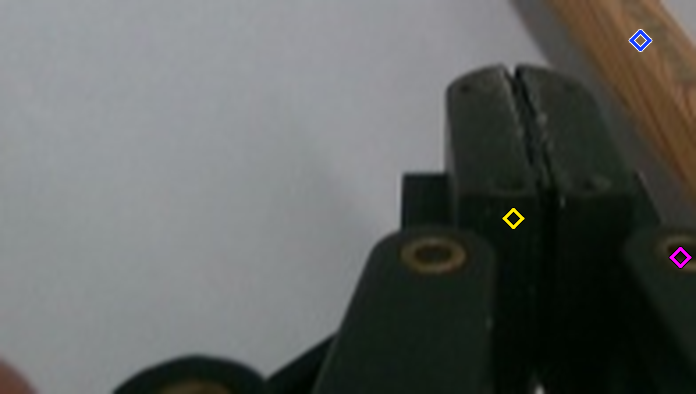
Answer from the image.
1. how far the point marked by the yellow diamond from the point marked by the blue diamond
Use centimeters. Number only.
9.3
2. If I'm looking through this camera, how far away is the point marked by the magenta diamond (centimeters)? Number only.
7.1
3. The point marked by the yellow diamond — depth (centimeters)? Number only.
7.7
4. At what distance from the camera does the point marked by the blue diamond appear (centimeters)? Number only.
15.1
